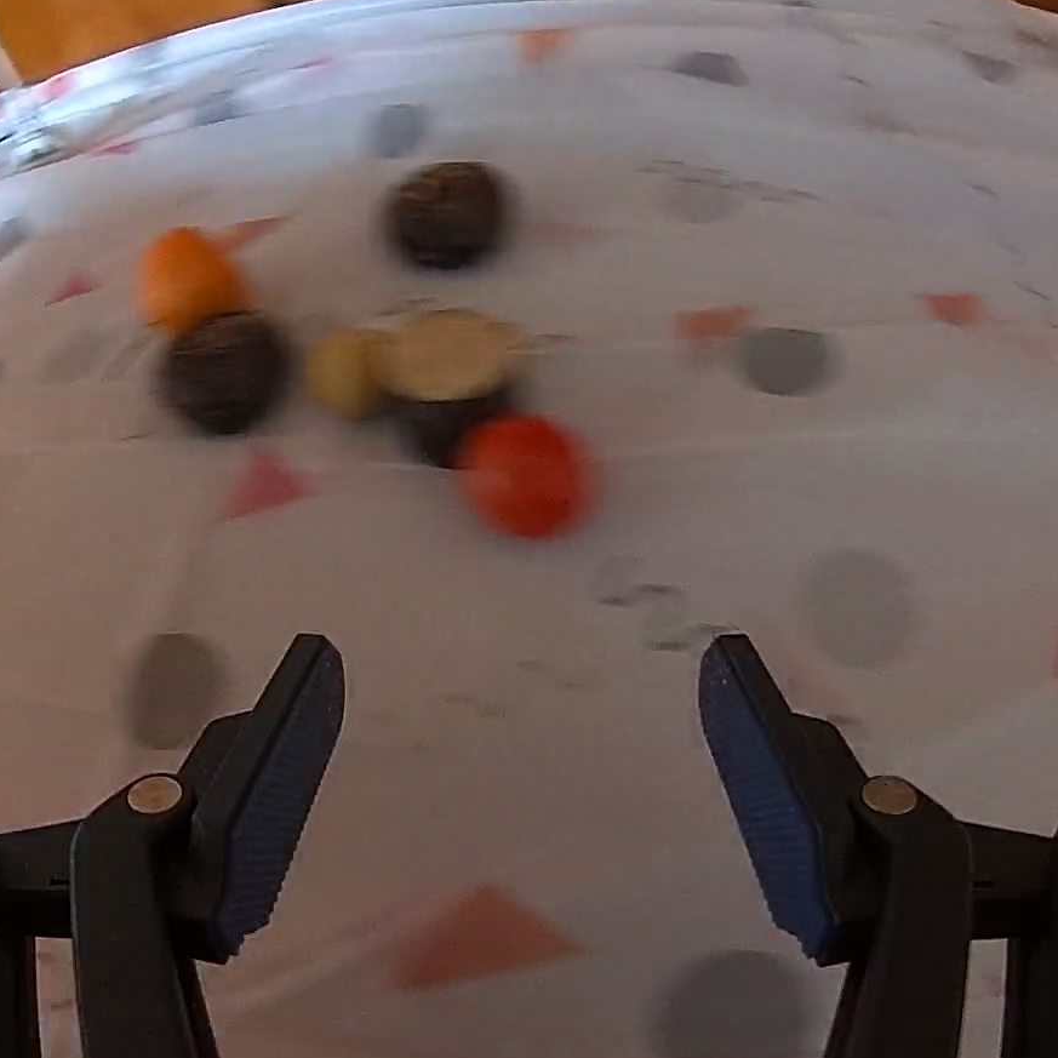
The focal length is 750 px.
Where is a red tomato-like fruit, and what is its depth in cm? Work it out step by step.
Location: (525, 469)
Endpoints: (459, 476), (593, 476)
Apparent span = 593 - 459 = 134 px
Actual span ≈ 3.0 cm
Distance from the camera = focal length × actual span / apparent span = 750 × 3.0 / 134 = 16.8 cm
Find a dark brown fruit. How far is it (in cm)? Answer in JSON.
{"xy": [222, 376], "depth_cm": 20.4}
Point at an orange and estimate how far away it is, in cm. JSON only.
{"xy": [188, 278], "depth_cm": 21.9}
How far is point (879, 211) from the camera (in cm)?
24.1
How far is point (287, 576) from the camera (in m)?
0.178
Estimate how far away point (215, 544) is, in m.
0.187
